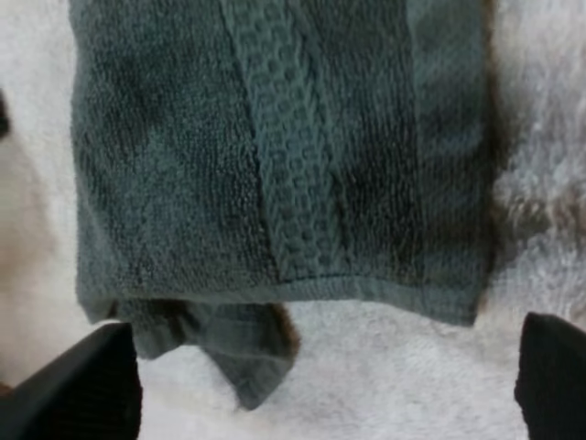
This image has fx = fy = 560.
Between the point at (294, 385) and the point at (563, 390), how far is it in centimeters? They're about 16.0 centimeters apart.
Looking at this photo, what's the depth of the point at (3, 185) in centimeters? Depth: 36.4 centimeters.
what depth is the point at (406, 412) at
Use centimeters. 19.7 centimeters from the camera.
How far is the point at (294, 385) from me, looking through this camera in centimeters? Around 23.4 centimeters.
